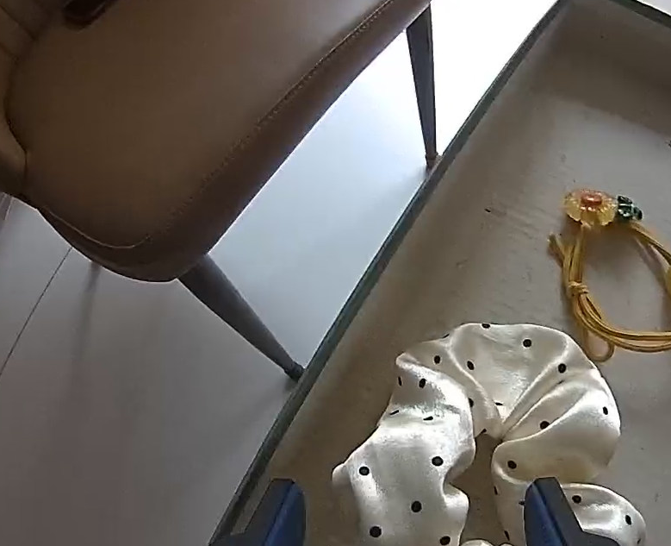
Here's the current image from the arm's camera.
(1) depth from camera for the tan chair at pixel (108, 24)
(in mm)
Don't guess: give "none" if it isn't shown.
Solution: 507mm
(2) Measure the straight-line distance from the spot at (319, 334) to the spot at (251, 398). (in mm)
Solution: 140mm
(3) Which has the larger depth value, the spot at (45, 124) or the spot at (315, 401)?
Solution: the spot at (45, 124)
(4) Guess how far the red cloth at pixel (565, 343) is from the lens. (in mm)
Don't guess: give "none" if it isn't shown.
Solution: none
